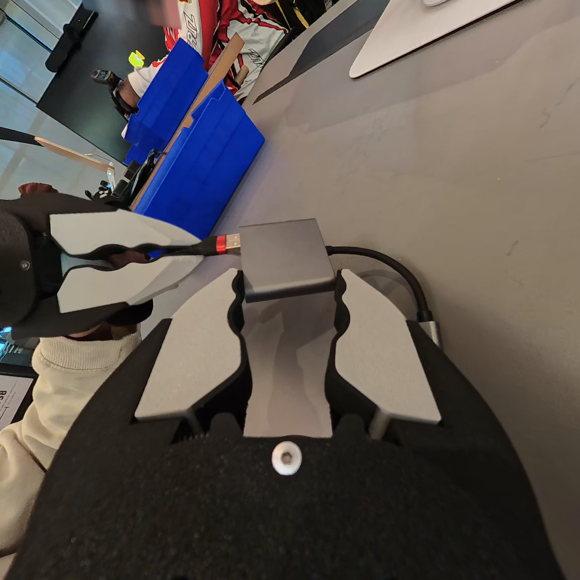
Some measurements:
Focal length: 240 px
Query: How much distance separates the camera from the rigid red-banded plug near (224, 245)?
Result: 0.158 m
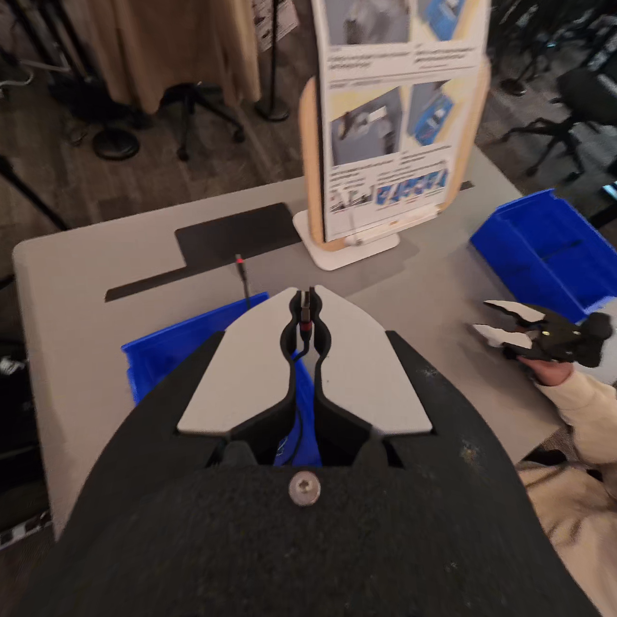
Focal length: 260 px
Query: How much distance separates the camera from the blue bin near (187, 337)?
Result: 0.405 m
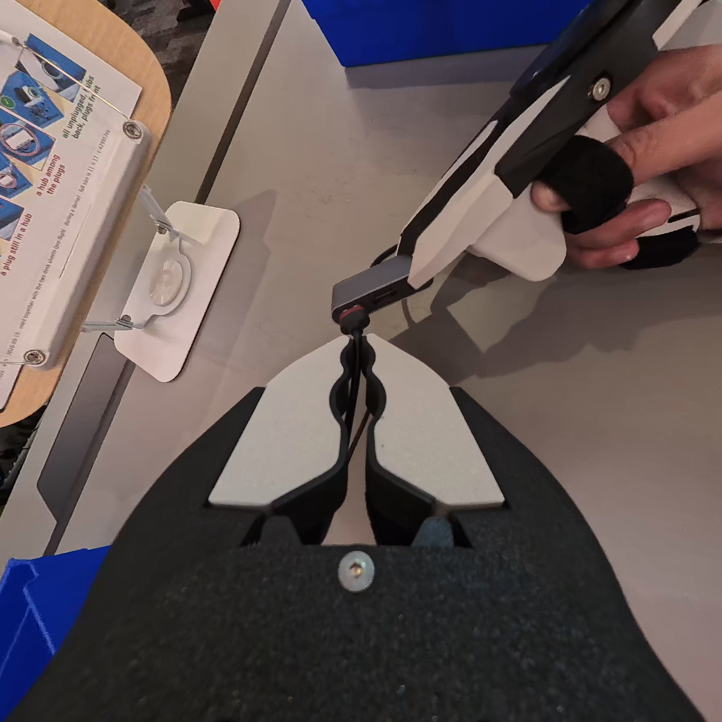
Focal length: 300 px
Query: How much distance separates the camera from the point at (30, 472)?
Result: 0.475 m
